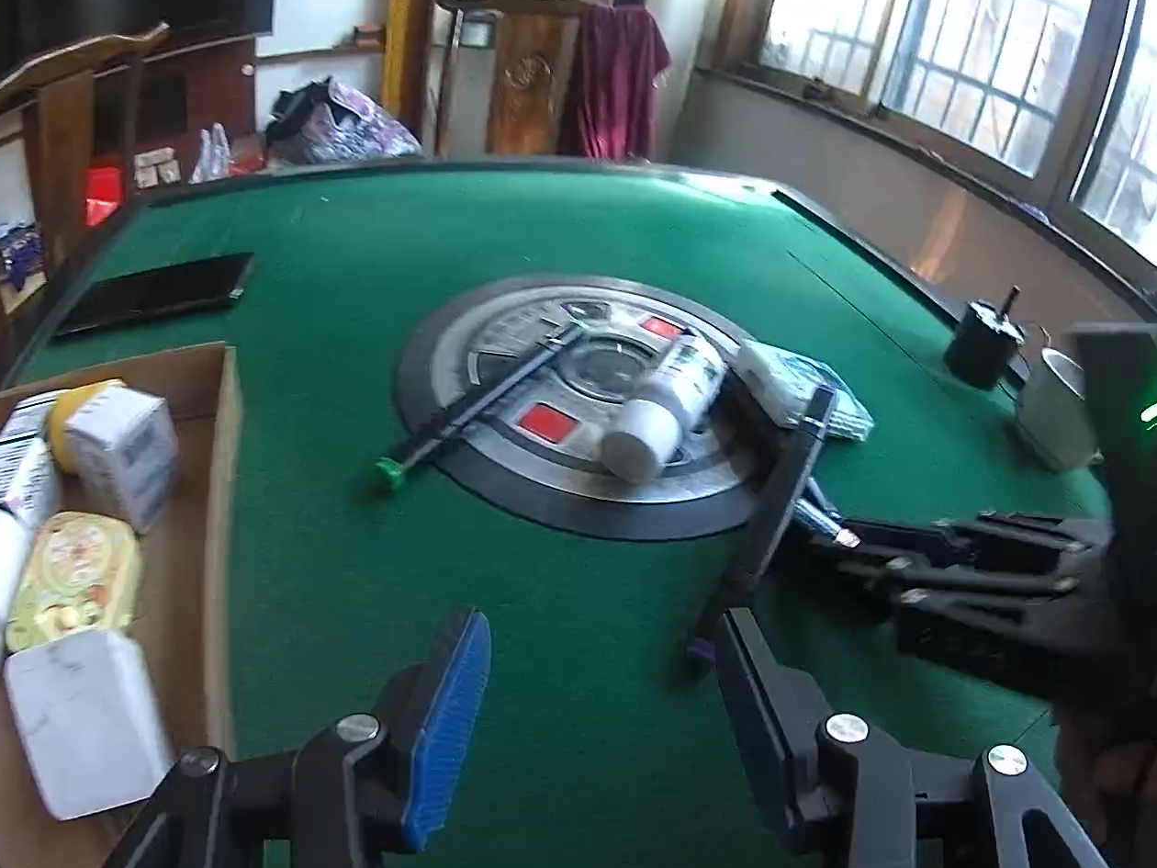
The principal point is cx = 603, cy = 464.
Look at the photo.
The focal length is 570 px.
Operator: in camera coordinates (x right, y down, z forward), what is the position of the black phone? use cm.
Robot: -26.2, -12.6, 29.9
Operator: Where is the white mug located with respect to the camera? Answer as x, y, z in cm, with axes x right, y down, z forward.
Robot: 32.3, -3.3, 30.9
Operator: Output the position of the bottle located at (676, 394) relative to the camera: x, y, z in cm, axes x right, y down, z forward.
Robot: 3.2, -3.2, 24.0
